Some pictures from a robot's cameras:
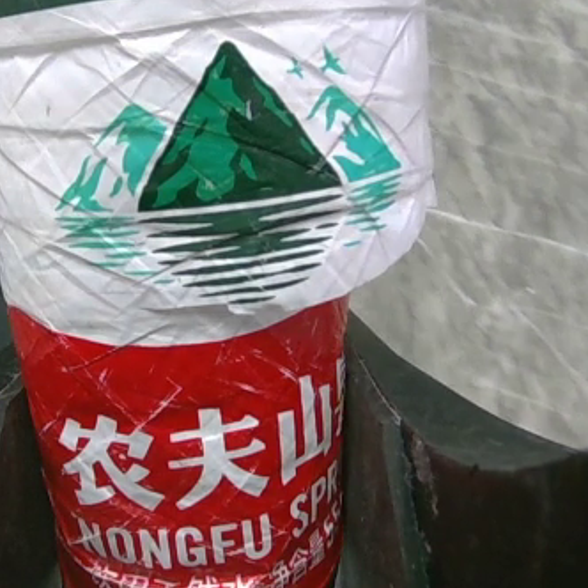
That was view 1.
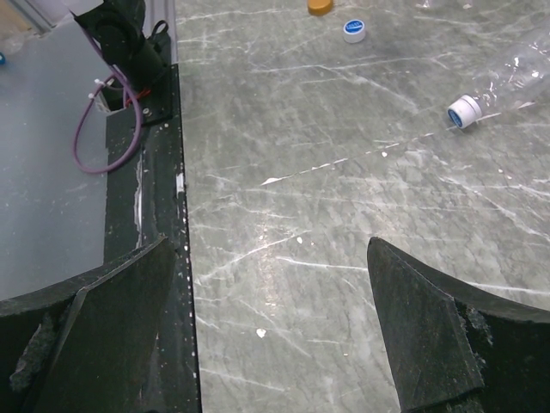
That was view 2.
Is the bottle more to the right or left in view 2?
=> right
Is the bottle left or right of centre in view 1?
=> left
